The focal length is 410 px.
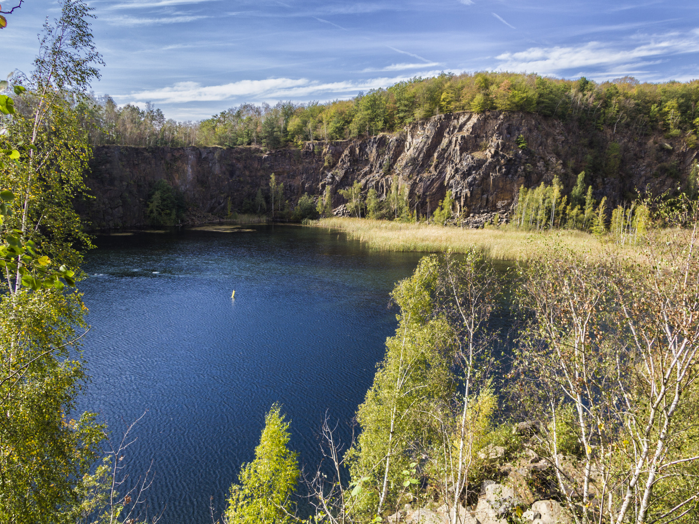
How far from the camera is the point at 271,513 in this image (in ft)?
40.3

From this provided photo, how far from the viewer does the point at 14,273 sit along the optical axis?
12177 mm

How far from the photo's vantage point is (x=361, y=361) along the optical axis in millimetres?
26549

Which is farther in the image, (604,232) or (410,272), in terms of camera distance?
(410,272)

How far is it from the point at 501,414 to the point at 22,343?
18787mm

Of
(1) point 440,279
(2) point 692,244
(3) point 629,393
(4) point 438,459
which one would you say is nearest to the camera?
(2) point 692,244

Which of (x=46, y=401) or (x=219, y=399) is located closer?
(x=46, y=401)

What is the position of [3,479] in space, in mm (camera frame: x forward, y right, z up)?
(8931, -7372, -4640)

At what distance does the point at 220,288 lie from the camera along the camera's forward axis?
4361cm

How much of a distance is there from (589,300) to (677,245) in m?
3.05

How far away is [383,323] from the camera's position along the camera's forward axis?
3264cm

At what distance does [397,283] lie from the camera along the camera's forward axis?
40.8 m

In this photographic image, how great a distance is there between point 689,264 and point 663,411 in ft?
10.7

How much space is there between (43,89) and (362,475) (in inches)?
641

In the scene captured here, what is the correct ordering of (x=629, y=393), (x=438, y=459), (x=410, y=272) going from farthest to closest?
(x=410, y=272) → (x=438, y=459) → (x=629, y=393)

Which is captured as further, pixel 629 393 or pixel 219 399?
pixel 219 399

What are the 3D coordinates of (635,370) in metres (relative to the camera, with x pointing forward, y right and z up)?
(8.69, 6.27, -2.38)

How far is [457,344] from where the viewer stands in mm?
19213

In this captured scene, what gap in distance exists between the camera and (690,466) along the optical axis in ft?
32.3

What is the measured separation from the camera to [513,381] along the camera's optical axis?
1942 cm

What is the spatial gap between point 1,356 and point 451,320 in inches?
730

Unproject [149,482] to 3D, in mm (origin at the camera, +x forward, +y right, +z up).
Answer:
(16366, -7886, -8738)

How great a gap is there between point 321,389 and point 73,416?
12460mm
